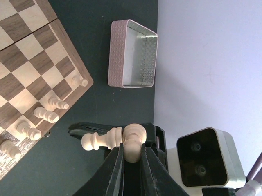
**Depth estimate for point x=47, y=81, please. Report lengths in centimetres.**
It's 27.4 centimetres away.

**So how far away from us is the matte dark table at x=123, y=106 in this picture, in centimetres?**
About 50.7 centimetres from the camera.

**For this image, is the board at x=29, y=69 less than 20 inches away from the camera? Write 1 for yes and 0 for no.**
1

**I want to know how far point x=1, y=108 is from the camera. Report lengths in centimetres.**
Approximately 22.6 centimetres.

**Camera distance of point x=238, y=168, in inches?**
Estimated at 4.6 inches.

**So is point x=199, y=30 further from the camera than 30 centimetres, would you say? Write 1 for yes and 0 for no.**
1

